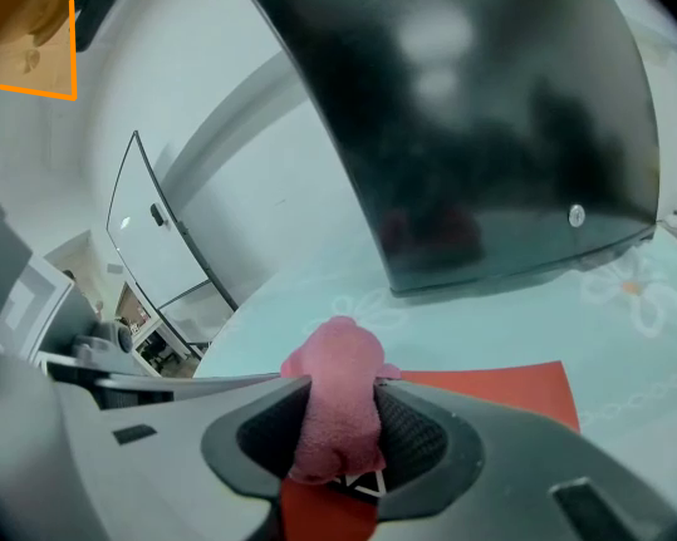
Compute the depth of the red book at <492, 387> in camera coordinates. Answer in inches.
3.1 inches
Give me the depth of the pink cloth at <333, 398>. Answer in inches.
3.5 inches
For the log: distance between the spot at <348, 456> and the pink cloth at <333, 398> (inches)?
1.3 inches
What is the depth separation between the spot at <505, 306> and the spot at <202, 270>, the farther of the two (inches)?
25.7 inches
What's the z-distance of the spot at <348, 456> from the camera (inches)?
2.8 inches
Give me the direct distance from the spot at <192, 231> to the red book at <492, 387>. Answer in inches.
59.2 inches
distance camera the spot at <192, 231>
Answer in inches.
42.7 inches
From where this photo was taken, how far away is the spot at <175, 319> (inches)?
69.9 inches
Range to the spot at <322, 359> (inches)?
4.0 inches
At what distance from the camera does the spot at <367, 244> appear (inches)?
19.4 inches
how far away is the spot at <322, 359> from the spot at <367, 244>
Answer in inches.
16.5 inches
